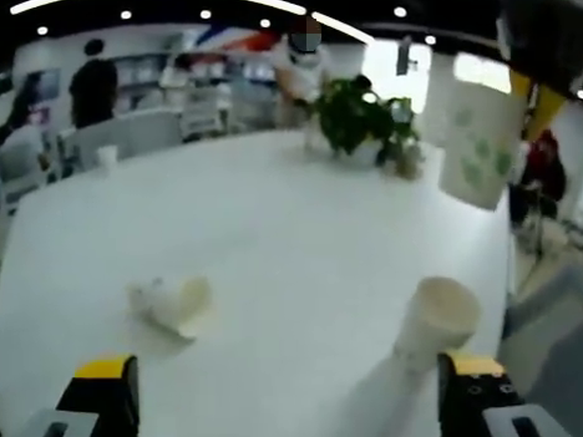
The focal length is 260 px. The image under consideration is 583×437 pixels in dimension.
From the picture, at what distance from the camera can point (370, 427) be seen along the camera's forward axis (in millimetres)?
190

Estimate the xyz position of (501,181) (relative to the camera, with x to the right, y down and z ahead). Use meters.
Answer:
(0.158, -0.033, 0.152)

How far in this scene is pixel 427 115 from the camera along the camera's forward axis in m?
4.382

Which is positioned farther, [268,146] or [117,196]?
[268,146]

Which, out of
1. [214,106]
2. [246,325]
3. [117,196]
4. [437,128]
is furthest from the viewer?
[437,128]

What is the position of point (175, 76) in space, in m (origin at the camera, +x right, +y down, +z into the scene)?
(-2.129, -2.729, 4.115)

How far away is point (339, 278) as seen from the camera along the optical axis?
39.2 cm

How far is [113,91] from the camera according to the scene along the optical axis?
186.4 centimetres

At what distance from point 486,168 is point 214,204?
1.737 ft

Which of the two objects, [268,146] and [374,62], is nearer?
[268,146]

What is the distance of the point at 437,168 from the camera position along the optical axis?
44.44 inches

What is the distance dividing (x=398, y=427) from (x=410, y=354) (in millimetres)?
81

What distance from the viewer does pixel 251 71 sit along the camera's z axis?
4.929 meters

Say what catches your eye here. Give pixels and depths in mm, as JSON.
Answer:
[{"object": "tipped paper cup", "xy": [173, 306], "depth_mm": 245}, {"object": "potted green plant", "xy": [360, 120], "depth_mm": 783}, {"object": "upright paper cup", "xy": [435, 319], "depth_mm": 198}, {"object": "white table", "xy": [267, 250], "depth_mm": 440}]

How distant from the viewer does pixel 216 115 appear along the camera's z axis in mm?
2996

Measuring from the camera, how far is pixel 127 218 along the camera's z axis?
0.503 m

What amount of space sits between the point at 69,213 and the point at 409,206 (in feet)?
2.981

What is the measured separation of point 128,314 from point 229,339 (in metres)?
0.146
